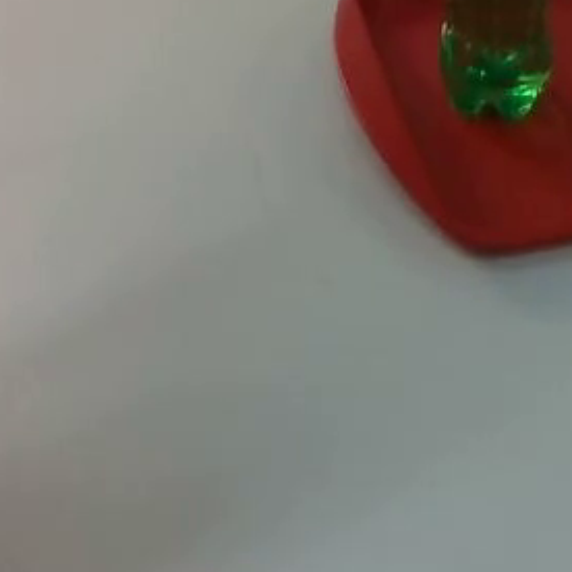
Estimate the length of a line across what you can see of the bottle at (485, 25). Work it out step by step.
Real size ≈ 5.3 cm
Edges: (444, 25), (548, 27)
Apparent size = √((548 − 444)² + (27 − 25)²) = 104 px
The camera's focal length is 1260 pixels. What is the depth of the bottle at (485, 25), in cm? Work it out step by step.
Distance = focal length × real size / apparent size = 1260 × 5.3 / 104 = 64.2 cm
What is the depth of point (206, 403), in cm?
54.3
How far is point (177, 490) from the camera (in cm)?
51.1
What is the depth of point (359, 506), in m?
0.502
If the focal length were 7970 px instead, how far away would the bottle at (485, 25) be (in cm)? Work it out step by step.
Distance = focal length × real size / apparent size = 7970 × 5.3 / 104 = 406.2 cm
